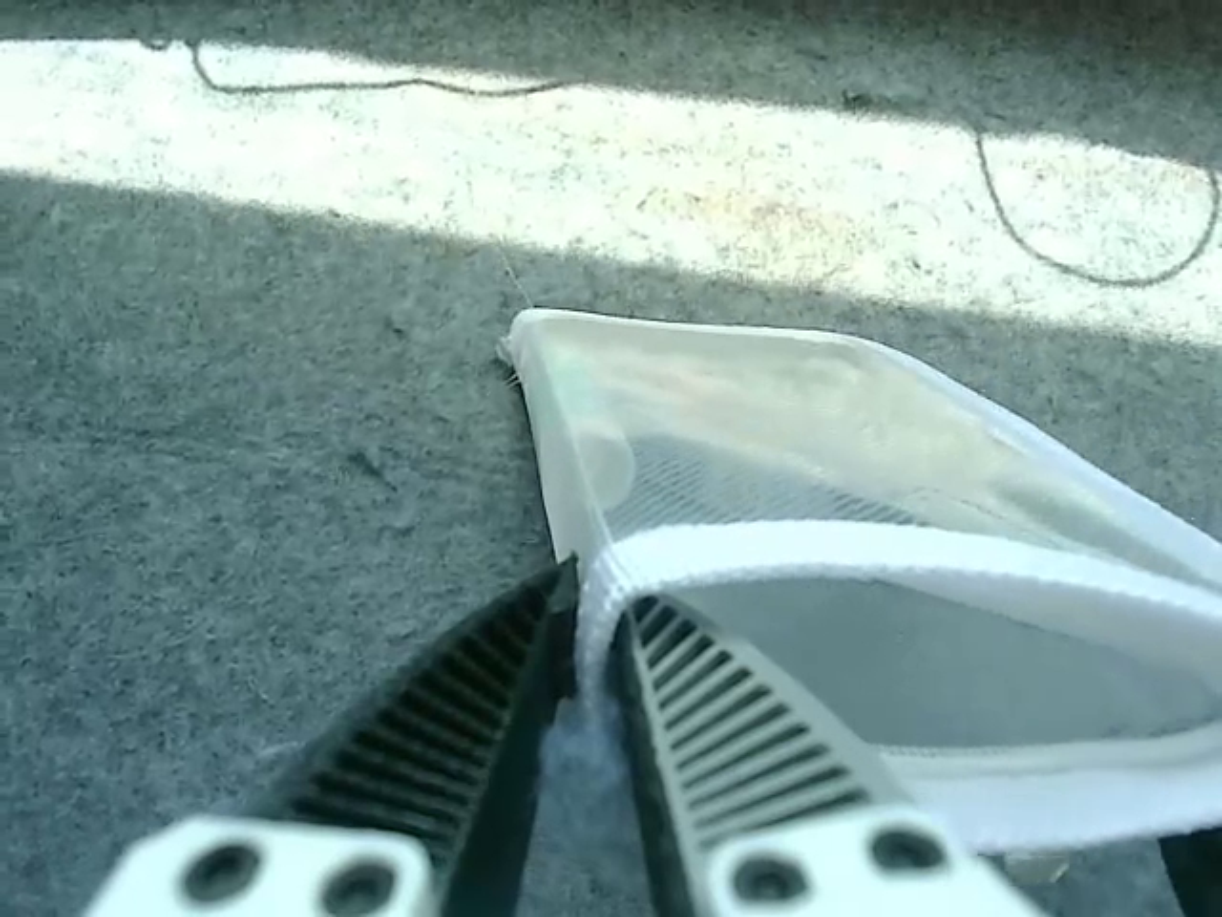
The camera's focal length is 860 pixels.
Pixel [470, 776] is 7.7 in above the floor.
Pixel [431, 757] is 7.6 in above the floor.
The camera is 11.5 in above the floor.
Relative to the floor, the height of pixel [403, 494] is 0.0 in.
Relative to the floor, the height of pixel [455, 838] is 8.0 in.
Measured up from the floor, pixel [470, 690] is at 7.2 in.
